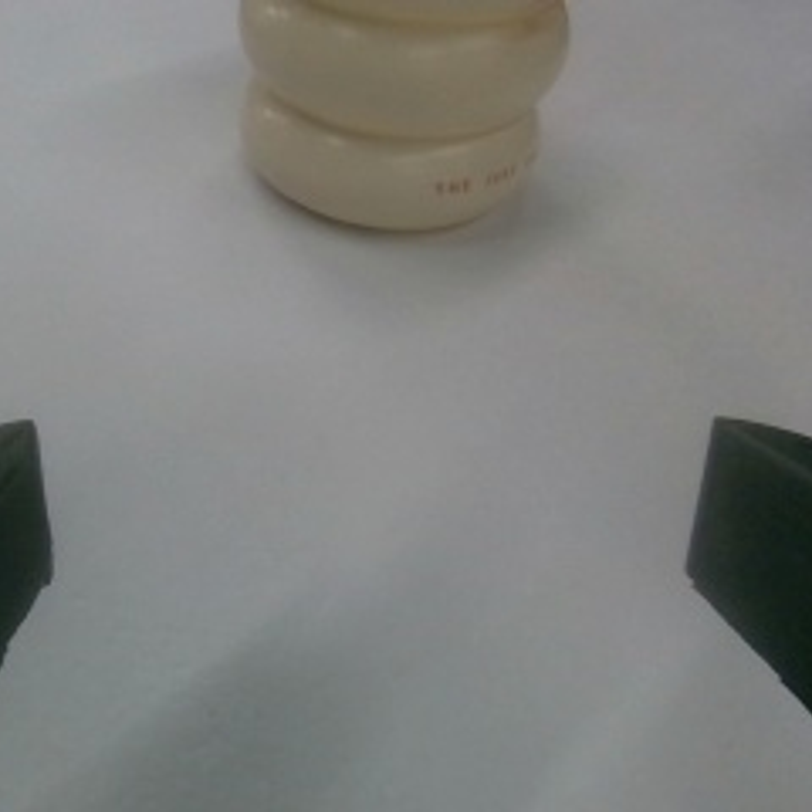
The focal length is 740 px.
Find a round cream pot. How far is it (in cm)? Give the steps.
Position in the image: (400, 184)
Endpoints: (244, 147), (523, 178)
Size in the image = √((523 - 244)² + (178 - 147)²) = 281 px
Real size ≈ 9.2 cm
Depth = focal length · real size / size in the image = 740 · 9.2 / 281 = 24.2 cm
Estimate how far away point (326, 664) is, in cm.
14.5
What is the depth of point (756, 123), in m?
0.316
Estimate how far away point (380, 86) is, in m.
0.202
